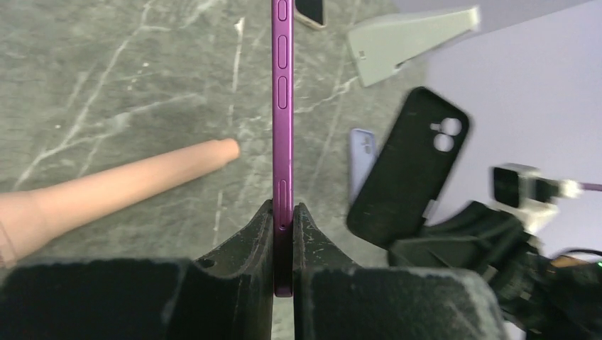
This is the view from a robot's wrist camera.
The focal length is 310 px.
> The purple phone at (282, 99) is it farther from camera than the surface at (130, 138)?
No.
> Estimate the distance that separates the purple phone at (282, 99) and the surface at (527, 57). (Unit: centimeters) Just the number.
85.3
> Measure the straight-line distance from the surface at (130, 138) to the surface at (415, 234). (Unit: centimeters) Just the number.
28.3
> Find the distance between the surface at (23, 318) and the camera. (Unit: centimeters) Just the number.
3.1
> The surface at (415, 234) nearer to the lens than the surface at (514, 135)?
Yes.
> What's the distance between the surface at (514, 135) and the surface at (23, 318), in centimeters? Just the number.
86.5
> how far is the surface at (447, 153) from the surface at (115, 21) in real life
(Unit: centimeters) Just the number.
32.9
